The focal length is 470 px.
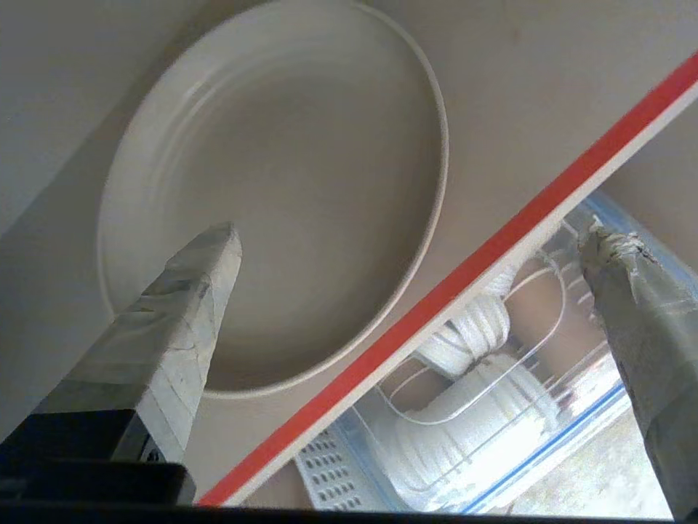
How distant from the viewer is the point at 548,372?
0.357m

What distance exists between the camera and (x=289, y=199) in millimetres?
248

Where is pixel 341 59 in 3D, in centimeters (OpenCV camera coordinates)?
(-0.4, -10.5, 24.4)

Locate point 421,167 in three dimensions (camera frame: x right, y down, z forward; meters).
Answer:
(0.033, -0.042, 0.210)

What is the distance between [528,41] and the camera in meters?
0.208

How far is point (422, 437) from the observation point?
387mm

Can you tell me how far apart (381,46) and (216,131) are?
0.112 meters

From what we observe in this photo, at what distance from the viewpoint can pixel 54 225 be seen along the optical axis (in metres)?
0.334

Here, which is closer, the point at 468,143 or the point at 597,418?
the point at 468,143

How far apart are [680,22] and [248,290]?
0.732ft

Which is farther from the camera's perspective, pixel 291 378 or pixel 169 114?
pixel 169 114

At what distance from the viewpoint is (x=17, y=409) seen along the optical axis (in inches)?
12.09

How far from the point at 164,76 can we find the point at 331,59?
0.340 ft

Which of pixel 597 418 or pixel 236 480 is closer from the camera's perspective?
pixel 236 480

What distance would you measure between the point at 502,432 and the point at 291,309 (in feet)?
0.748

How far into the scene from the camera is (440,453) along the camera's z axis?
1.233ft

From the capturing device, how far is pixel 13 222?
35.7 cm

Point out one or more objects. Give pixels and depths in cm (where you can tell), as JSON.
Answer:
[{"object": "inner shelf", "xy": [548, 95], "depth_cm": 19.7}, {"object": "dish", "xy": [272, 190], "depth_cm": 25.5}, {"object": "clear container", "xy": [490, 407]}]
